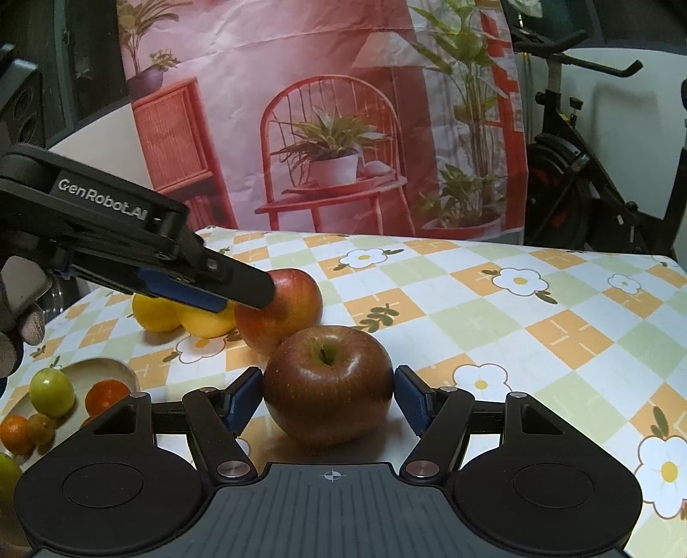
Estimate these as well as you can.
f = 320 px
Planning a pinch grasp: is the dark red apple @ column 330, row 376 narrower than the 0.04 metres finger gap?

no

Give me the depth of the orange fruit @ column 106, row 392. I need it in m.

0.179

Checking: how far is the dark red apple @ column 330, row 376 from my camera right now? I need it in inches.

4.9

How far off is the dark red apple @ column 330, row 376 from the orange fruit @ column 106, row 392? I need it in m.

0.170

